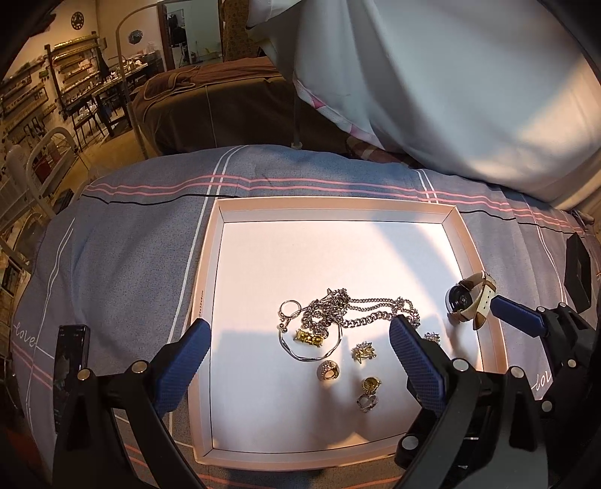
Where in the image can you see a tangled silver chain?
[361, 312]

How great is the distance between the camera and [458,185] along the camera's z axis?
1.026 ft

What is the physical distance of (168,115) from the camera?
2.409ft

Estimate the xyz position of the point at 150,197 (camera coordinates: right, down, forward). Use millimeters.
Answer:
(-226, -84, 286)

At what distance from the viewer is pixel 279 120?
866 mm

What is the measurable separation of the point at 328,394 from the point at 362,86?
0.452m

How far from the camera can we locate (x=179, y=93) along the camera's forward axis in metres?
0.691

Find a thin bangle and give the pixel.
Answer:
[312, 348]

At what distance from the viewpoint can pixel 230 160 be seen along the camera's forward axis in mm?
304

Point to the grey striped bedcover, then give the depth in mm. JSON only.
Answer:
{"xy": [124, 241], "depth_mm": 244}

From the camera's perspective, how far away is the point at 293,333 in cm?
19.8

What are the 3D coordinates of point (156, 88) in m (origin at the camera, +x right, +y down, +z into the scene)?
(-0.653, -0.744, 0.689)

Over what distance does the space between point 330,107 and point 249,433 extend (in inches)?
18.32

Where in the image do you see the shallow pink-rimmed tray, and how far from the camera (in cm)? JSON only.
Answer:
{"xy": [209, 263], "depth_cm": 20.6}

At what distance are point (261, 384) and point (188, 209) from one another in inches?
8.65

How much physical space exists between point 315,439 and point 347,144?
1.852ft

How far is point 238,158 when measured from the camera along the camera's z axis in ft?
1.014

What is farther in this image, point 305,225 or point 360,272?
point 305,225

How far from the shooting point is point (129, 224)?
10.18 inches

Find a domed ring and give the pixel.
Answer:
(328, 371)

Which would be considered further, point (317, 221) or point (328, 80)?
point (328, 80)
